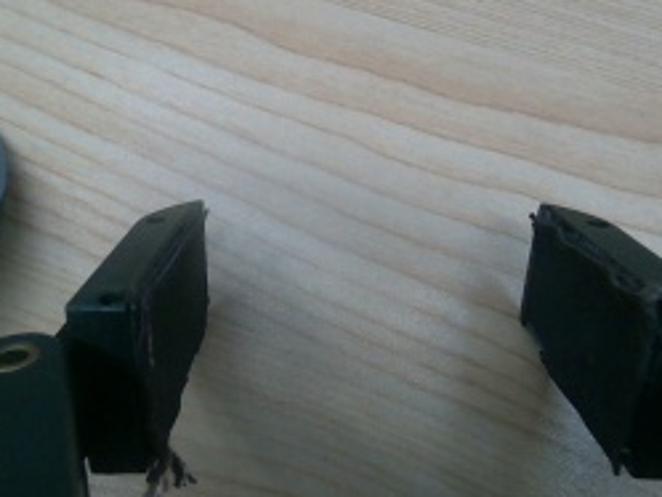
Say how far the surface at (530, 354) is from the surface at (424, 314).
2.0 centimeters or so.

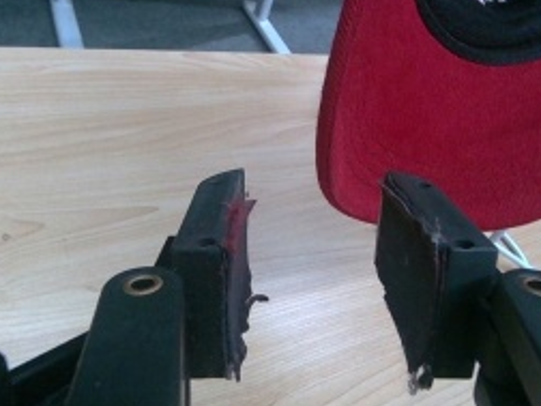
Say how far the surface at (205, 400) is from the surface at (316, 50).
179.2 centimeters or so.

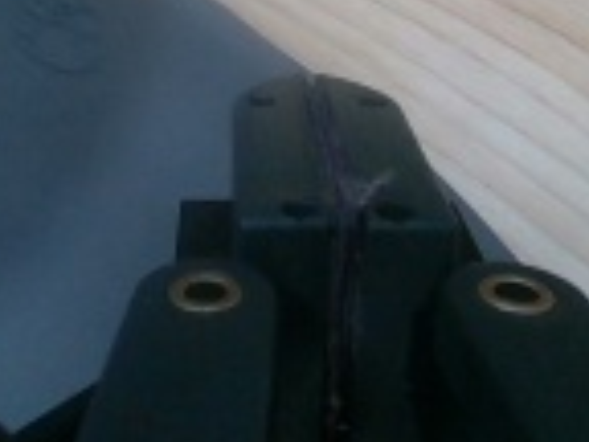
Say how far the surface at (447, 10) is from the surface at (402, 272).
12.0 centimeters or so.

